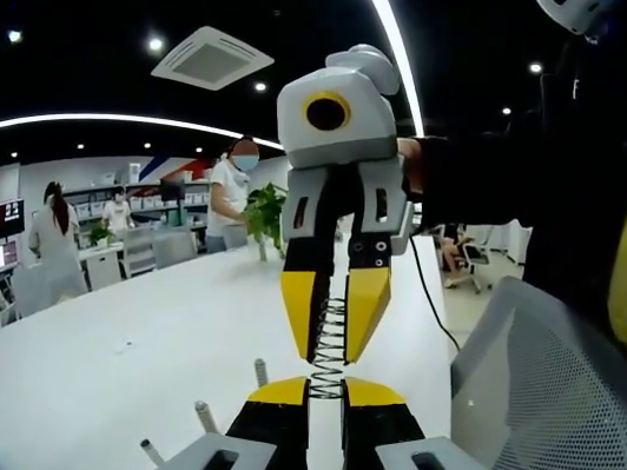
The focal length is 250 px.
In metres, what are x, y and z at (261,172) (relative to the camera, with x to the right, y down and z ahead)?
(-1.338, -1.602, 6.138)

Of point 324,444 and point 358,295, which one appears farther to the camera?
point 324,444

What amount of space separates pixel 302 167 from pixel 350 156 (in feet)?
0.12

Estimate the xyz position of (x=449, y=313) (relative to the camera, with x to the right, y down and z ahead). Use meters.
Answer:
(1.387, 0.781, 2.178)

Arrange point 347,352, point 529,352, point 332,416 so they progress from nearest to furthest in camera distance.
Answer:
1. point 347,352
2. point 529,352
3. point 332,416

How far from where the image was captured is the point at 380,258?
0.419ft

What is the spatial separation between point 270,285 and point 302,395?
0.72m

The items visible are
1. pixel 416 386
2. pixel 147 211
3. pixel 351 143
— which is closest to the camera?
pixel 351 143

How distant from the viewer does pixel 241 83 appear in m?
3.23

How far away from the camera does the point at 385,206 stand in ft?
0.47

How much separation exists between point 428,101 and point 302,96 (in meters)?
4.47

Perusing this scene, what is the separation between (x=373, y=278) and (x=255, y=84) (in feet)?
13.52

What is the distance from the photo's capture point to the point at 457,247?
2.94 m

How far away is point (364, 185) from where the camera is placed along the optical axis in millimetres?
158

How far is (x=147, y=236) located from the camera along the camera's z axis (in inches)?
98.78

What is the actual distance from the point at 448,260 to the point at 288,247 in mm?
3445

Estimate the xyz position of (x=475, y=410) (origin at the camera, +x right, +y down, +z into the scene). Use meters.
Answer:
(0.203, 0.216, 0.205)

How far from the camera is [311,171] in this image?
0.582ft

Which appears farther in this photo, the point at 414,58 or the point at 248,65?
the point at 414,58

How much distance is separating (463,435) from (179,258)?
9.793 feet

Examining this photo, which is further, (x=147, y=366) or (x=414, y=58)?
(x=414, y=58)

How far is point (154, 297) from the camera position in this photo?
681 millimetres

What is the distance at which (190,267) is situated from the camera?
1.07 m
